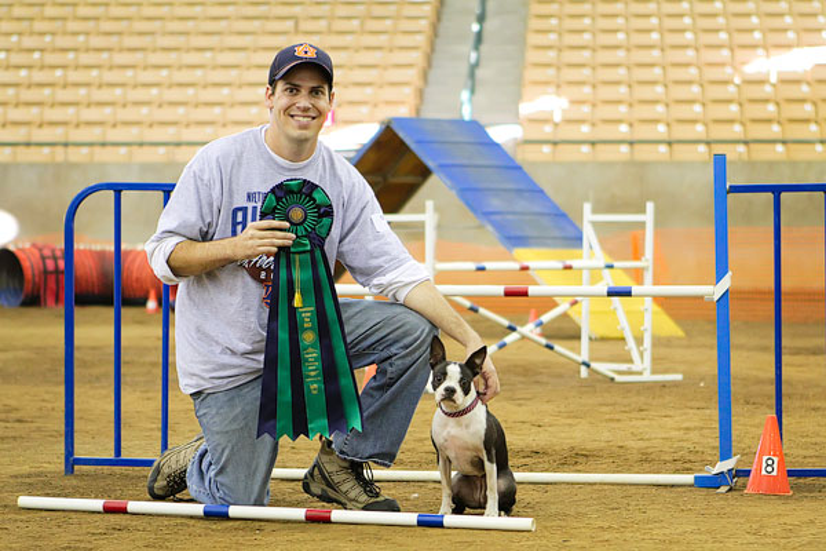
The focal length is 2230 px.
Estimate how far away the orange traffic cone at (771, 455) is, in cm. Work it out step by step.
Opposite edges: (771, 415), (768, 495)
Real size ~ 29.8 cm
Size in the image = sqrt((771 - 768)**2 + (495 - 415)**2) = 80 px
Distance from the camera = focal length * real size / size in the image = 2230 * 29.8 / 80 = 830.7 cm
